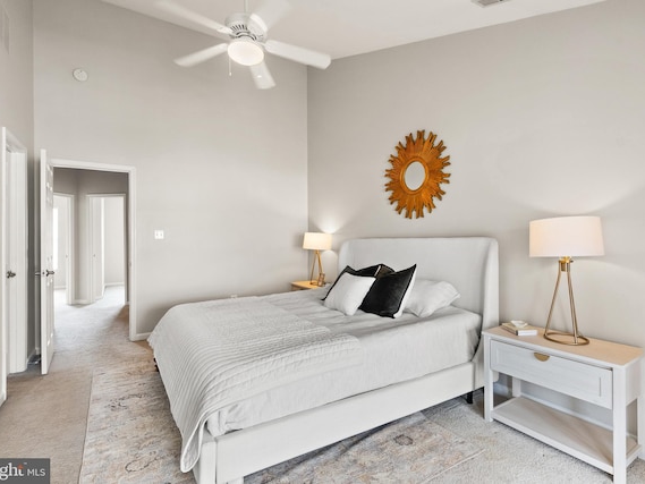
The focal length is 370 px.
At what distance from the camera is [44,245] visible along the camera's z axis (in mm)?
3485

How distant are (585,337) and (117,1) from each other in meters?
5.25

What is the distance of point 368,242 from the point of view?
4020 millimetres

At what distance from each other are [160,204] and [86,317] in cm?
262

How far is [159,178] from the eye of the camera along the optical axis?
4.32 m

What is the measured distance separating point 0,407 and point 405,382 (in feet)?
9.48

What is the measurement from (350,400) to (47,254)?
317cm

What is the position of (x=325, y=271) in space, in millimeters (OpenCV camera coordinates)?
(50, 400, 5017)

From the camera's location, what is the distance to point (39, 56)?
3.73 m

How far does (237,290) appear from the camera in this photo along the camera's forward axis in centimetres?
483

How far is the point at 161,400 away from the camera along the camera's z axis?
2.83 metres

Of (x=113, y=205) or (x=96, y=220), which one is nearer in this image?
(x=96, y=220)

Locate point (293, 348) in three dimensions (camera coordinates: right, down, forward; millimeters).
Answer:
(-161, 587, 2034)

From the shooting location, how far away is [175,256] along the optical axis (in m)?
4.44

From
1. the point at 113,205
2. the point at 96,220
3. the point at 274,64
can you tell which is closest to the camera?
the point at 274,64

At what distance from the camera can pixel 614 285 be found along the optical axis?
2291 millimetres

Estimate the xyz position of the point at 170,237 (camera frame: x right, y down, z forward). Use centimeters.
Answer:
(-179, -6, 441)

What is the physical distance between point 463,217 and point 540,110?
1006 millimetres

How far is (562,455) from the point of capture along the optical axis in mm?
2125

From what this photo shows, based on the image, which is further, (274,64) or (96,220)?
(96,220)

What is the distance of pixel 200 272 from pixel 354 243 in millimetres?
1941

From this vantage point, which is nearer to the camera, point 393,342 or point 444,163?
point 393,342

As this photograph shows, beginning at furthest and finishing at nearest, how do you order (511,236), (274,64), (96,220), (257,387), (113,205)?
(113,205)
(96,220)
(274,64)
(511,236)
(257,387)
